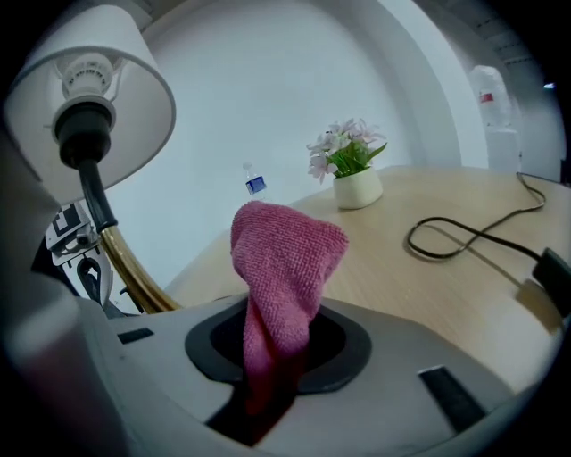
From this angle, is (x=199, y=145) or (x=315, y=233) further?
(x=199, y=145)

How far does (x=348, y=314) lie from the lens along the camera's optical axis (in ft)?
0.20

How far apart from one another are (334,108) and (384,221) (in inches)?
26.28

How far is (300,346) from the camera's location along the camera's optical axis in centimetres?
5.7

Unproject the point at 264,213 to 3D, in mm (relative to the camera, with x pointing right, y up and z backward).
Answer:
(-9, 7, -71)

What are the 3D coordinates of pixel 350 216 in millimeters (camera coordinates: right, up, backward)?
(148, 21, -272)

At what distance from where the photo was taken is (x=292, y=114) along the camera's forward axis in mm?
539

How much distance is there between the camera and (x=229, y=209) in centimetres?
69.5

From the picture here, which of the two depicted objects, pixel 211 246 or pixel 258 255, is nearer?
pixel 258 255

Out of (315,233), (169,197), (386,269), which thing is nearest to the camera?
(315,233)

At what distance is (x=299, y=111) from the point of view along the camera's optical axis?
53.2 centimetres

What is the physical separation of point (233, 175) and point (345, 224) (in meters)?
0.59

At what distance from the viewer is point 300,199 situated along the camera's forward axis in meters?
0.67

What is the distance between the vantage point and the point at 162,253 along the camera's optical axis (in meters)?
0.80

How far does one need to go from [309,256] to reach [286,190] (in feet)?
2.07

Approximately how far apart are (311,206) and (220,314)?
1.440 ft

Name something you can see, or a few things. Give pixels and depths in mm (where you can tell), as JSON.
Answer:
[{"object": "black cable", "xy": [463, 236]}, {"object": "pink cloth", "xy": [286, 260], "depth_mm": 60}]

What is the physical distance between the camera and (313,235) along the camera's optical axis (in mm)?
62
